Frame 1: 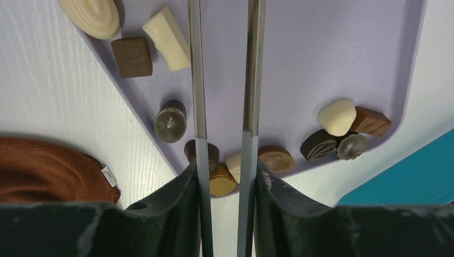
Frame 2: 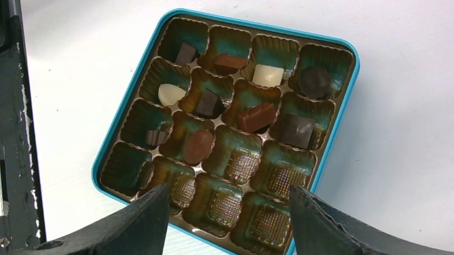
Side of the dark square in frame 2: right.
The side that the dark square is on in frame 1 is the left.
